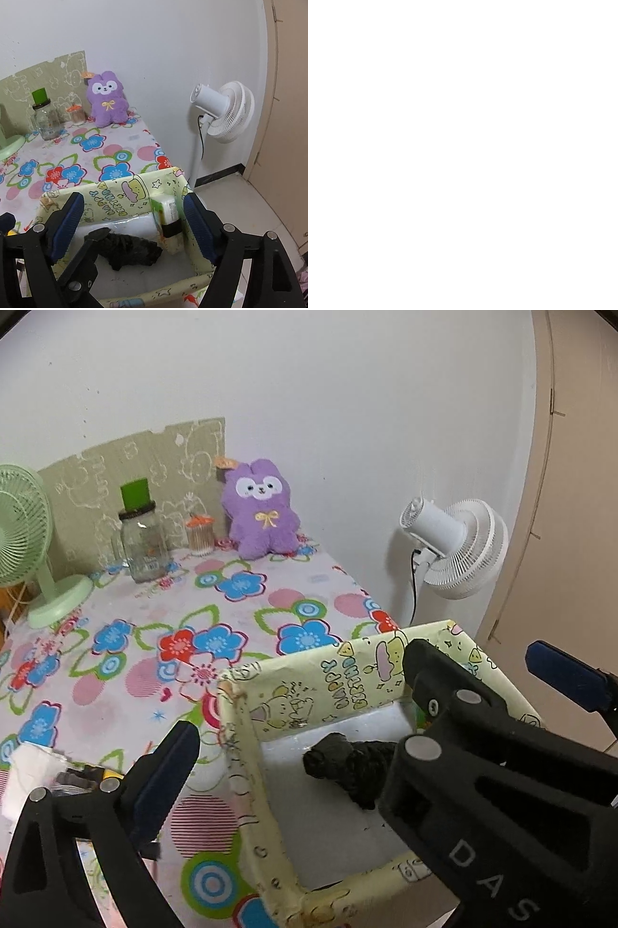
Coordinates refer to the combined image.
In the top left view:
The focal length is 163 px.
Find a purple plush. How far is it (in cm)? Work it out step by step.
Position in the image: (108, 98)
Opposite edges: (89, 102), (125, 95)
Apparent span = √((125 − 89)² + (102 − 95)²) = 37 px
Real span ≈ 13.5 cm
Distance = focal length × real span / apparent span = 163 × 13.5 / 37 = 59.5 cm
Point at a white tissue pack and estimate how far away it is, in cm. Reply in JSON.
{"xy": [170, 217], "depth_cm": 17.4}
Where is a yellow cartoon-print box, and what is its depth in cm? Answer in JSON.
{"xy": [119, 196], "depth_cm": 22.0}
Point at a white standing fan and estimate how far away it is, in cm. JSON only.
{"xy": [222, 114], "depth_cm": 59.9}
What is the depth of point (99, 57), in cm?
56.3
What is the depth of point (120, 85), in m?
0.576
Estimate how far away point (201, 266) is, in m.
0.147
